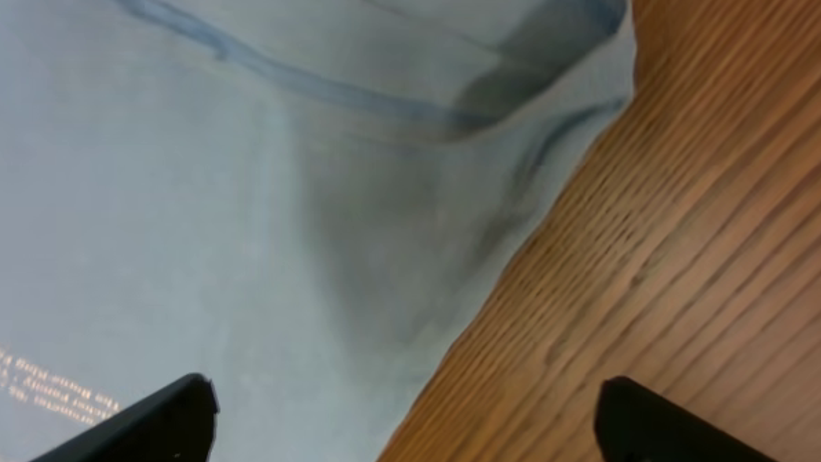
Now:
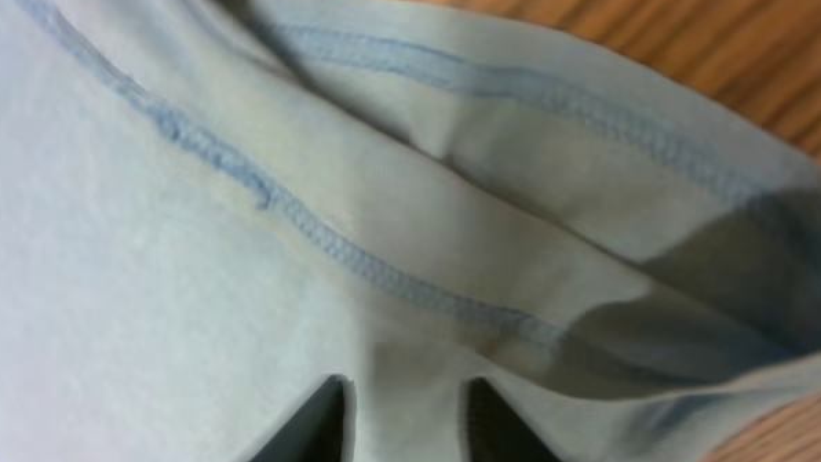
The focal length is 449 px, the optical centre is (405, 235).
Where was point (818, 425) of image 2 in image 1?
[630, 170]
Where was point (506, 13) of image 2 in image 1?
out of view
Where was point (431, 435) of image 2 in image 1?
[383, 244]
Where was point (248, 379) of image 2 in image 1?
[237, 235]
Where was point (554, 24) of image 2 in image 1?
out of view
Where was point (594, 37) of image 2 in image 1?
out of view
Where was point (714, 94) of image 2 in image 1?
out of view
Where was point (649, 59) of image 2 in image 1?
out of view
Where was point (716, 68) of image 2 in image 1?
out of view
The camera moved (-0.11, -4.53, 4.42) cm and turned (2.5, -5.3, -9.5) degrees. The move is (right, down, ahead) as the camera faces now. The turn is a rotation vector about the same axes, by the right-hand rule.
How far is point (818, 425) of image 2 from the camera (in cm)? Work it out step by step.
In image 1: (630, 170)
Lens distortion: small
Corrected for the turn = (630, 170) rotated by (-2.5, 5.3, 9.5) degrees = (690, 230)
Shift in y = 230 - 425 = -195 px
Pixels from centre = 230 - 235 = -5 px
Depth = (focal length · move down - pixels from centre · move ahead) / shift = (449 · (-4.53) - (-5) · 4.42) / (-195) = (-2033.97 - (-22.1)) / (-195) = -2011.87 / (-195) = 10.3 cm
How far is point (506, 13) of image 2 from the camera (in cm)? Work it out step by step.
In image 1: out of view, so can't triangulate
Estimated depth ≈ 9.2 cm
